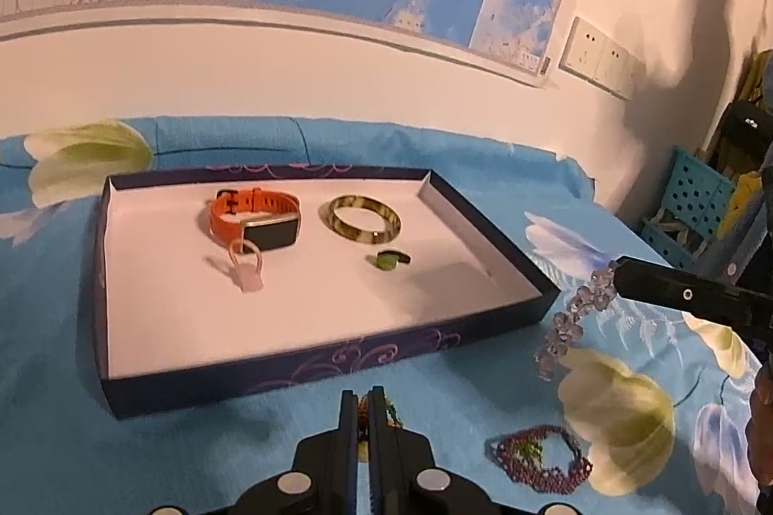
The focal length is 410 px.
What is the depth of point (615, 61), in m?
0.504
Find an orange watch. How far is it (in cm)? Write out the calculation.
Pixel: (274, 231)
Endpoints: (209, 219), (300, 219)
Size in pixels = 300 - 209 = 91 px
Real size ≈ 6.3 cm
Depth = focal length × real size / size in pixels = 410 × 6.3 / 91 = 28.4 cm
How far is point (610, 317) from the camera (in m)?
0.334
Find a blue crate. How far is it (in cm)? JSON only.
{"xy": [698, 194], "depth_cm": 73.8}
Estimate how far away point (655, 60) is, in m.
0.540
